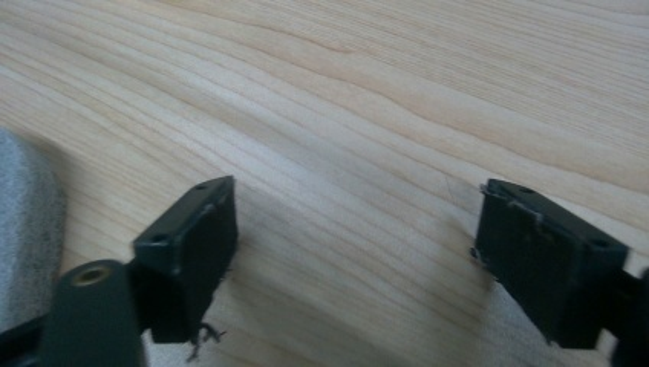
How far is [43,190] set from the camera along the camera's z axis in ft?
0.33

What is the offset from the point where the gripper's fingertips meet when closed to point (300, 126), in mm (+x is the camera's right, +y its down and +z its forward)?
(-17, -28, 13)

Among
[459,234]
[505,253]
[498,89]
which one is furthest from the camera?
[498,89]

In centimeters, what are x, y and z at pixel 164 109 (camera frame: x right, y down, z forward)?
(-6.2, -2.9, 12.9)

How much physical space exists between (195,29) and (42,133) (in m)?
0.07

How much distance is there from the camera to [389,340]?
9.1 centimetres

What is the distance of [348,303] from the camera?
0.10m

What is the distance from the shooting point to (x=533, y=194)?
0.256 ft

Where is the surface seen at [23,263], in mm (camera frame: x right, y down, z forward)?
(-80, 22, 88)

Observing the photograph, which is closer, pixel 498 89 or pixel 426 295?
pixel 426 295

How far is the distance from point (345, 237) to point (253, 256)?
2.9 centimetres

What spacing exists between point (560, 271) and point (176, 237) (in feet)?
0.24

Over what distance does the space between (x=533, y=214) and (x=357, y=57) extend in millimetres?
99

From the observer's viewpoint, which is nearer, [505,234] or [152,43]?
[505,234]

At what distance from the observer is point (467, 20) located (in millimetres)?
153

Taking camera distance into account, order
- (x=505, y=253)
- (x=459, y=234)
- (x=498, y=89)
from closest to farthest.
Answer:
(x=505, y=253) < (x=459, y=234) < (x=498, y=89)

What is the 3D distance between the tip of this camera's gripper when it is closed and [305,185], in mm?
16

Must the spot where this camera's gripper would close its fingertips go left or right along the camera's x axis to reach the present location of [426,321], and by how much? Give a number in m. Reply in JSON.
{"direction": "right", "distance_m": 0.020}

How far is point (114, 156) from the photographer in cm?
11.8

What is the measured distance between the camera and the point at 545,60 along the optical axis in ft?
0.46

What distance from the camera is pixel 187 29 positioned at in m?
0.15

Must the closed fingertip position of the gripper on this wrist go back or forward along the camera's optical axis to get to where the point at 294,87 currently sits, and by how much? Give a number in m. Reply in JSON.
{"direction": "forward", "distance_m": 0.021}

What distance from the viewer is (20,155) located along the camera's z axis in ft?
0.33

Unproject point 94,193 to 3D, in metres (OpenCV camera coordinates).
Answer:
(-0.078, 0.004, 0.112)

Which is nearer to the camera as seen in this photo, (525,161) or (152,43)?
(525,161)

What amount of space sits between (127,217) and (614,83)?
19.2 cm

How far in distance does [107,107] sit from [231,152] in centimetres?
5.5
